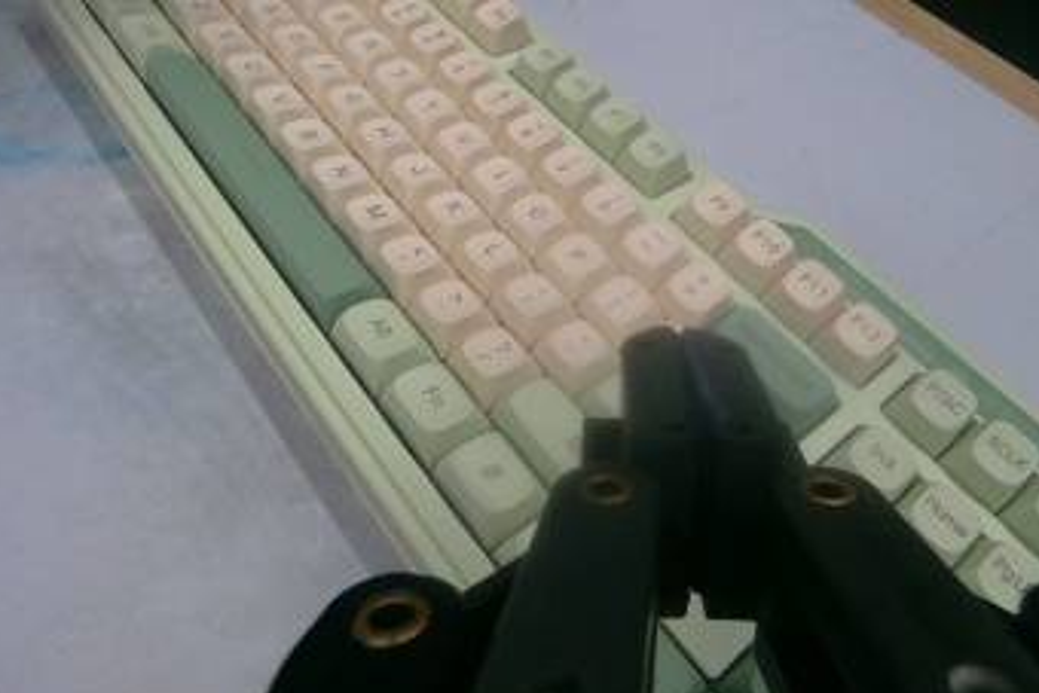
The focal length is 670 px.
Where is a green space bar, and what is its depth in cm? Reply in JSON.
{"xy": [328, 279], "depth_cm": 16.7}
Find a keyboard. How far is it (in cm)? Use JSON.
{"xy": [450, 215], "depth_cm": 18.5}
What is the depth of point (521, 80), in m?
0.229
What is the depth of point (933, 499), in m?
0.155
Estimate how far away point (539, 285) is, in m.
0.177
